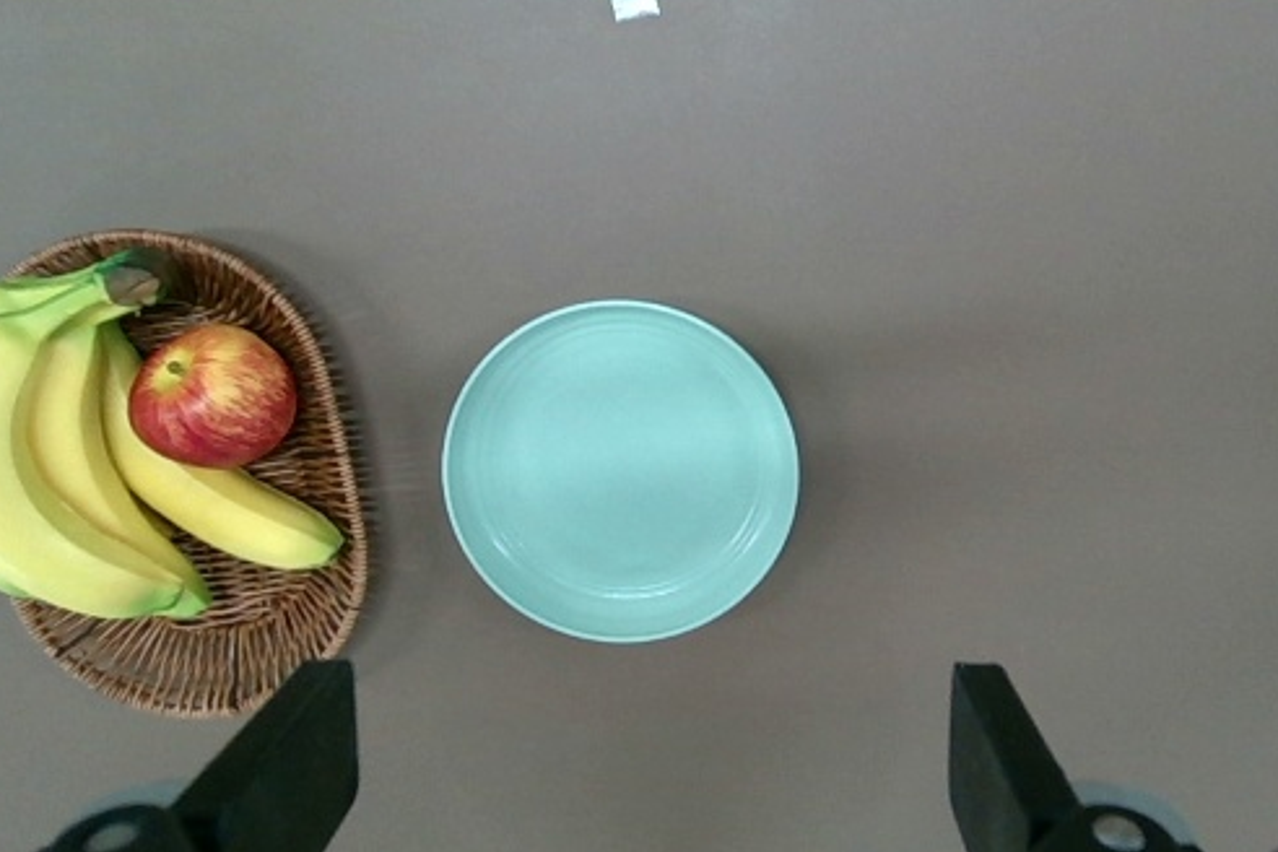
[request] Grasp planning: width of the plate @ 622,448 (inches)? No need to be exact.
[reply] 8 in
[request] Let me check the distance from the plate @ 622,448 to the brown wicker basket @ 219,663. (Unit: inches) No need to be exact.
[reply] ~11 in
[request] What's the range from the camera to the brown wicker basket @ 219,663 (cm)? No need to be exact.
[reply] I'd say 59 cm.
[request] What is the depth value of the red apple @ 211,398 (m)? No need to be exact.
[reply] It's about 0.50 m away.
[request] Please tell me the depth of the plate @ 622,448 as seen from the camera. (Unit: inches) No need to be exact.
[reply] I'd estimate 23 in.
